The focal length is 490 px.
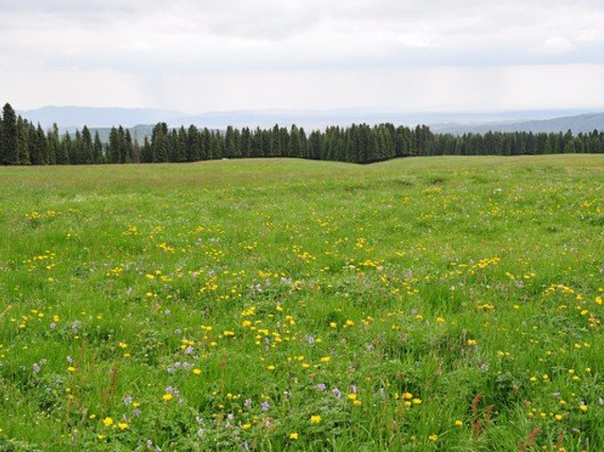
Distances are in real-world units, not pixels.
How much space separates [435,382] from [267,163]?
2800 inches

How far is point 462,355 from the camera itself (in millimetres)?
5954

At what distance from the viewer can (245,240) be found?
43.1 feet

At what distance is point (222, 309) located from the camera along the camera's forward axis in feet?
26.0

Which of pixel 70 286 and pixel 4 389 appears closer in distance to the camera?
pixel 4 389

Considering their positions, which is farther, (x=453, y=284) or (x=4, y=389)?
(x=453, y=284)

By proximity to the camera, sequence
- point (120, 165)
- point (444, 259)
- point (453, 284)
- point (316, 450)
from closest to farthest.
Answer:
point (316, 450) → point (453, 284) → point (444, 259) → point (120, 165)

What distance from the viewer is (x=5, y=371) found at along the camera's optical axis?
5597 millimetres

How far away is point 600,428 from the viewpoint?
4.34 m

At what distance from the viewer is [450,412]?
4.71 metres

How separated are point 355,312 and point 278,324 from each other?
4.22ft

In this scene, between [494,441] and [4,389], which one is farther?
[4,389]

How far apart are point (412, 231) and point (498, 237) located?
237cm

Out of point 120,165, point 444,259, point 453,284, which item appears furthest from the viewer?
point 120,165

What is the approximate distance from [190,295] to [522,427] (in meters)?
5.79

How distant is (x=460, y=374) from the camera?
17.7 feet

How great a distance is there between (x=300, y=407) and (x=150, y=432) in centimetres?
143

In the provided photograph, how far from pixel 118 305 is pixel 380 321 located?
4.23 m

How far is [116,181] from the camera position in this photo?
42.5 meters

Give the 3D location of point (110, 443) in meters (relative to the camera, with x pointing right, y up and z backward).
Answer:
(-1.69, -1.91, -4.33)

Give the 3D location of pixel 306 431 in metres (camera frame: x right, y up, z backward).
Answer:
(0.04, -1.90, -4.48)

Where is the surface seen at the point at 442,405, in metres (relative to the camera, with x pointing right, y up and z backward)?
(1.42, -1.81, -4.86)

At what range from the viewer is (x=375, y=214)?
16.4 m
